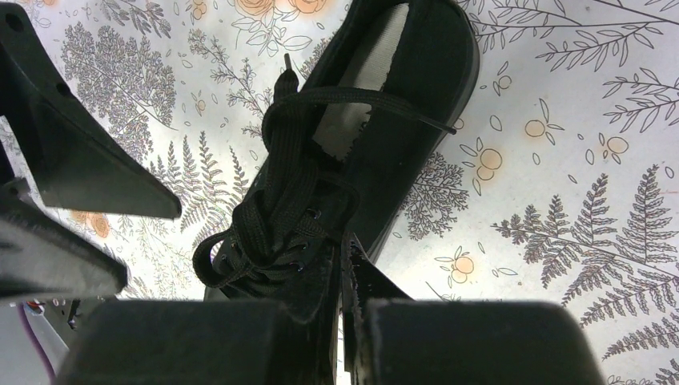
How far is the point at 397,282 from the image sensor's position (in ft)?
0.699

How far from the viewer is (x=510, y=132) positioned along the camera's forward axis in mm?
170

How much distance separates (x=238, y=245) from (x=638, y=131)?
0.666 ft

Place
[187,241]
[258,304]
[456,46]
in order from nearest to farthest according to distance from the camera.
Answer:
[258,304] → [456,46] → [187,241]

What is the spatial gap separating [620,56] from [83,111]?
0.826 feet

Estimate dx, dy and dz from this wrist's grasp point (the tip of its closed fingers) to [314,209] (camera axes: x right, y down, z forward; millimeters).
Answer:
(-13, -12, 24)

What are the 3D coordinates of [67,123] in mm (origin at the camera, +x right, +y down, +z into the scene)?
(-131, -35, 164)

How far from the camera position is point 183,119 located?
10.51 inches

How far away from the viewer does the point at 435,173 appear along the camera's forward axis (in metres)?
0.190

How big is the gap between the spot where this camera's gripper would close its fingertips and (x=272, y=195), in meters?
0.043

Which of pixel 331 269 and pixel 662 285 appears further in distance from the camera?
pixel 662 285

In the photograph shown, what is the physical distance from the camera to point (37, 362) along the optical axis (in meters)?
0.477

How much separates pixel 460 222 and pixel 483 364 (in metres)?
0.168

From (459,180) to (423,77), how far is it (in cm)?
6.1

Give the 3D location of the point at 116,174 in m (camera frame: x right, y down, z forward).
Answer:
(-0.115, -0.011, 0.175)

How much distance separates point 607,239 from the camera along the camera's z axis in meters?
0.161

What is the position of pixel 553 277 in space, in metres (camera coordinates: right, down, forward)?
(0.107, 0.041, 0.174)

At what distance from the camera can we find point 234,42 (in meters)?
0.232

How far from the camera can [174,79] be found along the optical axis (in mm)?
264

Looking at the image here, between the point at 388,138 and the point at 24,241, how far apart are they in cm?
14.9

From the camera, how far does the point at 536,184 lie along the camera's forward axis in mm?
169

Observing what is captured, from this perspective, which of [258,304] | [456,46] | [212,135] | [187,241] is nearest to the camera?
[258,304]

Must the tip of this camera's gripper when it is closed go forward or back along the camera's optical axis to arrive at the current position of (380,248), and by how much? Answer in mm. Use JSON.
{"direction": "forward", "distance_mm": 57}

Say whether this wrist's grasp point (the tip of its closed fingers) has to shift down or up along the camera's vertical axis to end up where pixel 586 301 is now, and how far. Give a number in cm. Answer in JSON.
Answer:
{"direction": "down", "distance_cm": 3.4}

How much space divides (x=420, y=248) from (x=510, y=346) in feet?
0.572

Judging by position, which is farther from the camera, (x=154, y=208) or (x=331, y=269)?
(x=154, y=208)

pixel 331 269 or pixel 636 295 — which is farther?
pixel 636 295
